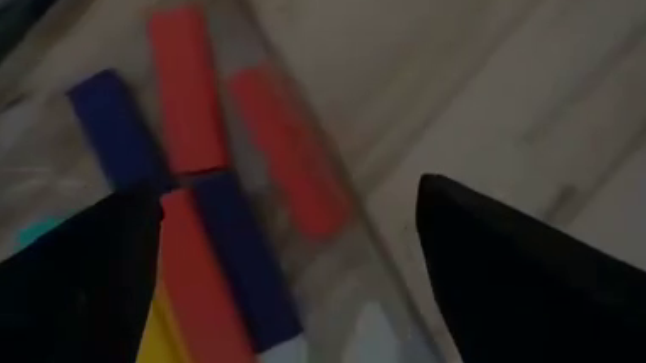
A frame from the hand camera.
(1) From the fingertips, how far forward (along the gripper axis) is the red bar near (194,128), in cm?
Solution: around 12.7 cm
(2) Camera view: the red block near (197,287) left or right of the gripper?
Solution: left
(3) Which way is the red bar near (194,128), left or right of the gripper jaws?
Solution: left
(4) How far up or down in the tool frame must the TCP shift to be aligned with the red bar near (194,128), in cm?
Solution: 3.5 cm down
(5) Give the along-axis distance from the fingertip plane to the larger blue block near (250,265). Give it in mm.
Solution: around 97 mm
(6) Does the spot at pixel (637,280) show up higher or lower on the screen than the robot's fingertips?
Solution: lower
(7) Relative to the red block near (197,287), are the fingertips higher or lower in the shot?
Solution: higher
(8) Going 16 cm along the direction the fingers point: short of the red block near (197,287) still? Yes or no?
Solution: no
